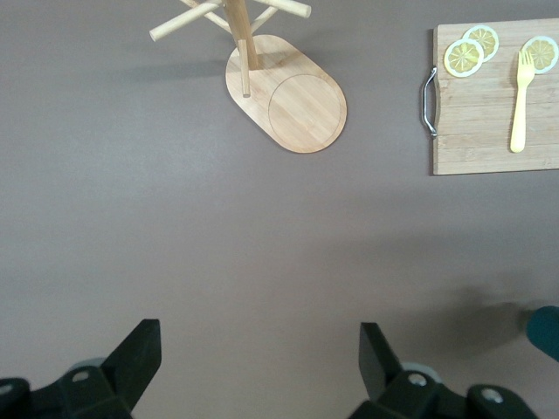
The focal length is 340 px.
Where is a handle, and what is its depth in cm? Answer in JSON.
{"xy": [519, 122], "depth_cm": 54.6}
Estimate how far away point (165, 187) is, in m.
0.580
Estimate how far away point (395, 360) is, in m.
0.118
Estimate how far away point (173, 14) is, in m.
0.547
